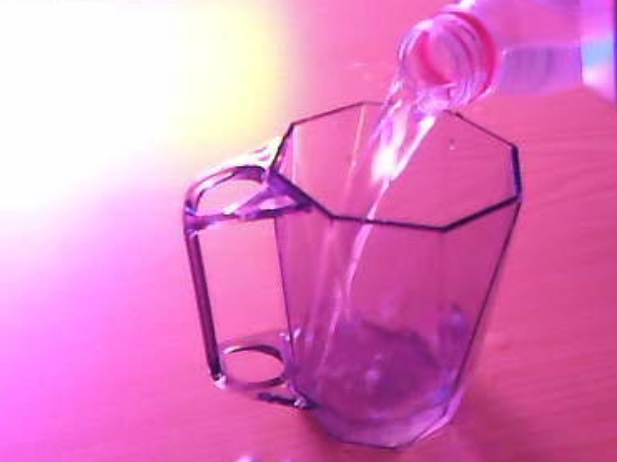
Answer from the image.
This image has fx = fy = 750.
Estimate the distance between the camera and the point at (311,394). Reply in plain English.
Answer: The distance between the lens and the point at (311,394) is 26.4 cm.
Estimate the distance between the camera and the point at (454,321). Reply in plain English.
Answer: The distance between the lens and the point at (454,321) is 23.4 cm.
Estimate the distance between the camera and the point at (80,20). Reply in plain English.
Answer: The distance between the lens and the point at (80,20) is 61.6 cm.
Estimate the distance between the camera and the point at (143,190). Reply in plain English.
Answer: The distance between the lens and the point at (143,190) is 41.2 cm.
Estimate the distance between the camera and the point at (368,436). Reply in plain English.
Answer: The distance between the lens and the point at (368,436) is 26.6 cm.
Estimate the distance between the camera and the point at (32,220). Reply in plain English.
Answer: The distance between the lens and the point at (32,220) is 38.8 cm.
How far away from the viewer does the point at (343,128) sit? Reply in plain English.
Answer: The depth at the point at (343,128) is 26.6 cm.
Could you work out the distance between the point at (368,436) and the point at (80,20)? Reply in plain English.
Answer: Measured point to point, the point at (368,436) and the point at (80,20) are 47.3 cm apart.
